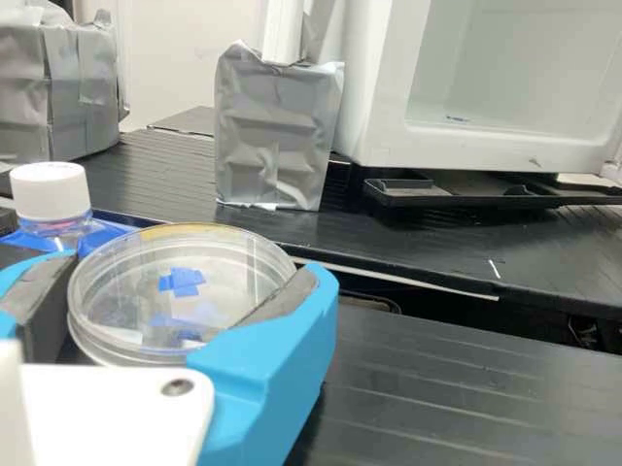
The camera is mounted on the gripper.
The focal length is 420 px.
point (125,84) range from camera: 18.0 inches.
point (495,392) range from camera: 6.6 inches.
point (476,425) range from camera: 6.0 inches.
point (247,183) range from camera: 13.3 inches.
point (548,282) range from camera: 11.0 inches.
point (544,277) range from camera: 11.2 inches.
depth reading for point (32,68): 13.3 inches.
